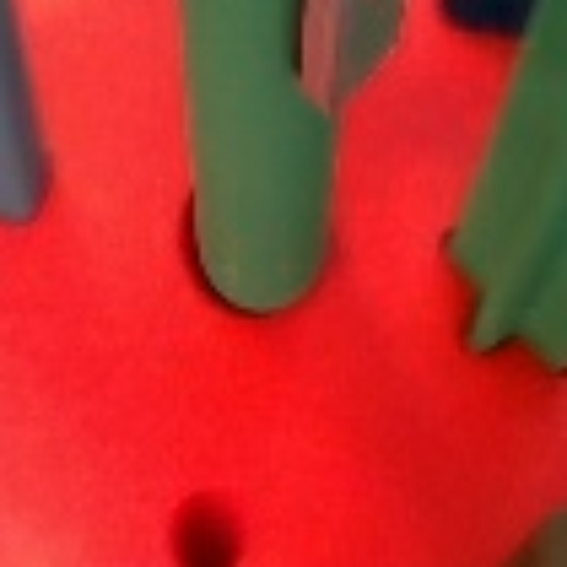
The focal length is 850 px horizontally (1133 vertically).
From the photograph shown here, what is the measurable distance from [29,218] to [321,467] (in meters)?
0.08

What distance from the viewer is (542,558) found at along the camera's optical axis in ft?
0.45

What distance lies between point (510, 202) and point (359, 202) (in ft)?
0.14

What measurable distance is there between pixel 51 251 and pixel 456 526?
4.13 inches

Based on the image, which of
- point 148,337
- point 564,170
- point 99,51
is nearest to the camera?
point 564,170

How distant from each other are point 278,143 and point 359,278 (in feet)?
0.18

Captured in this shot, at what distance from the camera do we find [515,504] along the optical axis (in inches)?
7.62

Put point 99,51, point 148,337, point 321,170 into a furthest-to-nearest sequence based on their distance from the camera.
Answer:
point 99,51
point 148,337
point 321,170

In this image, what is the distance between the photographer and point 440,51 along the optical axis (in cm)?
23.8

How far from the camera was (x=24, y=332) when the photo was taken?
0.20m

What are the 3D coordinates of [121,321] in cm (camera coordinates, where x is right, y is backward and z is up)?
(-3.8, -20.0, -0.7)

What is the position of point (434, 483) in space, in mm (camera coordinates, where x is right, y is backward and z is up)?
(33, -194, -32)

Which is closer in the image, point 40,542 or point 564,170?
point 564,170

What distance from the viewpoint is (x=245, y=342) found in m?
0.20

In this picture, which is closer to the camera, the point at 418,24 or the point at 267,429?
the point at 267,429

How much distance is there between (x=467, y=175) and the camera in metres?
0.22

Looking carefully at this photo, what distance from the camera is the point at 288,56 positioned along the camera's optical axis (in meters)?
0.15

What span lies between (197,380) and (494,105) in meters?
0.10

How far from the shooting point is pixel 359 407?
0.651ft

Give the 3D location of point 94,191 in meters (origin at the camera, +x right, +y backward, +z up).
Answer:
(-0.048, -0.212, 0.018)

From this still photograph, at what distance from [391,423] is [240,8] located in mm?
89

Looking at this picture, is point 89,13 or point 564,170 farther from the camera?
point 89,13

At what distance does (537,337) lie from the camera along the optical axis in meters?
0.20
